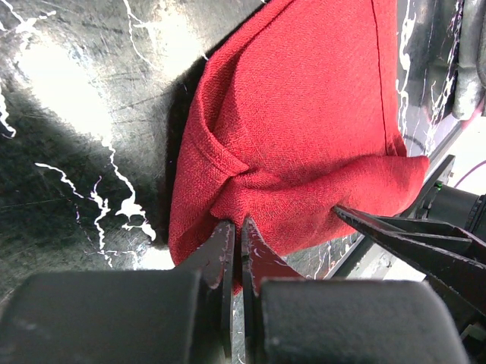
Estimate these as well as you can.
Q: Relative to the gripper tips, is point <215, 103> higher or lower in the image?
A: Higher.
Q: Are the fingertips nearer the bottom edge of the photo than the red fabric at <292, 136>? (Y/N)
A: Y.
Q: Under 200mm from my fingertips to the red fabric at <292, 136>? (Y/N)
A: Y.
